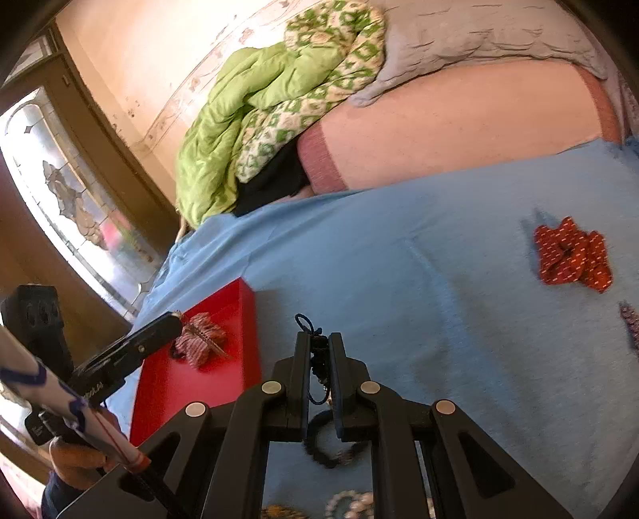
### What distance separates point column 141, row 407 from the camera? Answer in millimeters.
around 272 mm

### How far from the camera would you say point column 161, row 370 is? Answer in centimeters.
around 34.9 cm

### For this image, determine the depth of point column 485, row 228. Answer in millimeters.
around 238 mm

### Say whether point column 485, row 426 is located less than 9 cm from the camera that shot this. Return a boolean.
false

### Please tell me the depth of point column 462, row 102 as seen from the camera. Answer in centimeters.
around 29.8 cm

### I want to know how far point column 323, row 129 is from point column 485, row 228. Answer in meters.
around 0.383 m

